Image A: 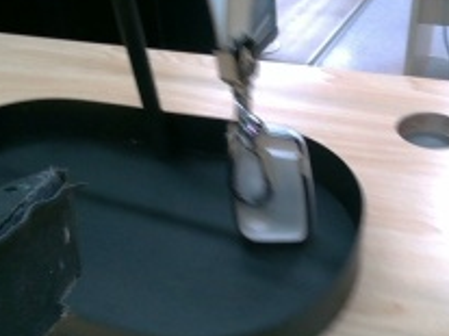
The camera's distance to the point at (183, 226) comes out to 10.7 inches.
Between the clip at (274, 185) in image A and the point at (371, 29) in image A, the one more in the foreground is the clip at (274, 185) in image A.
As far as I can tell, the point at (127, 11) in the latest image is 10.5 inches from the camera.
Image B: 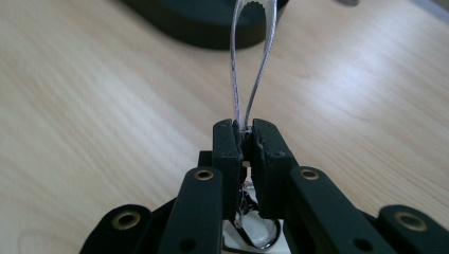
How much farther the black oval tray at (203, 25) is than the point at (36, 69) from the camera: 1.3 inches.
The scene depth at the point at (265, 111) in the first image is 14.6 inches.
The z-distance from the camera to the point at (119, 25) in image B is 7.0 inches.
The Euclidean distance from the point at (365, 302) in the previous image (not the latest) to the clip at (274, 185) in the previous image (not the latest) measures 2.7 inches.
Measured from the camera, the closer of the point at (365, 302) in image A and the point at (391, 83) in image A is the point at (365, 302) in image A.
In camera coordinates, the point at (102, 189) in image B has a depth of 5.1 inches.
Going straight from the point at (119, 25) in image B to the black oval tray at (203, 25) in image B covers 2.6 inches.
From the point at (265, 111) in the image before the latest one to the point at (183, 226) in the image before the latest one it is 5.4 inches.
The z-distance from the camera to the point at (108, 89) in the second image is 6.1 inches.
